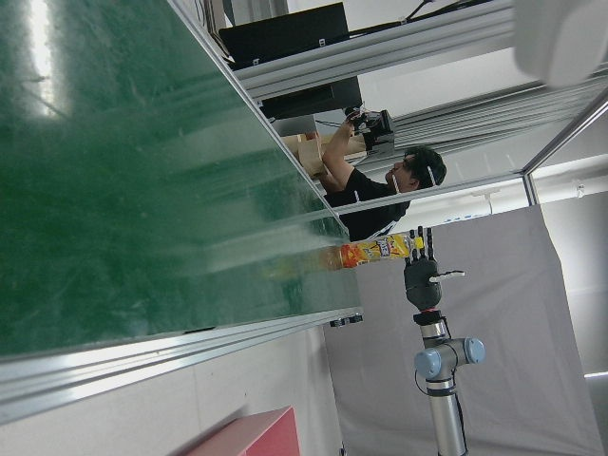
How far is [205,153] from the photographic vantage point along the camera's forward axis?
344 millimetres

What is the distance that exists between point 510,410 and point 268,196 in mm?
1498

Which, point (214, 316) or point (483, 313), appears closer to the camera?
point (214, 316)

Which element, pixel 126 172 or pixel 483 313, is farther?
pixel 483 313

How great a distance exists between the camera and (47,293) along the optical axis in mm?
162

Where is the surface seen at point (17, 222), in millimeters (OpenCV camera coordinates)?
(-102, -2, 154)

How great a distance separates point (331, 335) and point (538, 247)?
0.87 m

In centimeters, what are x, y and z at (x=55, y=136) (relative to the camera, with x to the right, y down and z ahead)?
(-10.3, -3.8, 18.1)

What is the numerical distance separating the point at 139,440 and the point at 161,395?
0.07m

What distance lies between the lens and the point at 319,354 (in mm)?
1623

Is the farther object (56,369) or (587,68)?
(587,68)

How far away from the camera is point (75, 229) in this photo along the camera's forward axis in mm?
182

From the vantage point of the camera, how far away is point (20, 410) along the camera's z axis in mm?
148

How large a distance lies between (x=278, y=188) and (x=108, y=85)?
386 millimetres

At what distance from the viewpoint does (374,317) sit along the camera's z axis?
1758mm

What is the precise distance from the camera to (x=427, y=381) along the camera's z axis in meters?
1.23

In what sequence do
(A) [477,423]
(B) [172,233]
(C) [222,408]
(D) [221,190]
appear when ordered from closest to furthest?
(B) [172,233]
(D) [221,190]
(C) [222,408]
(A) [477,423]

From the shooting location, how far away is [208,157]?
350mm

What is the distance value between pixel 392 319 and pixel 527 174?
0.76 metres

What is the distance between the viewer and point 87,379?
18.0cm

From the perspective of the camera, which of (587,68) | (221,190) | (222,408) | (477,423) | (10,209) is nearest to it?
(10,209)

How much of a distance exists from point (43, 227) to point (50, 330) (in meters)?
0.04

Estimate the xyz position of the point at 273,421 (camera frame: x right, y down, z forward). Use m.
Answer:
(-0.053, 0.318, 0.720)
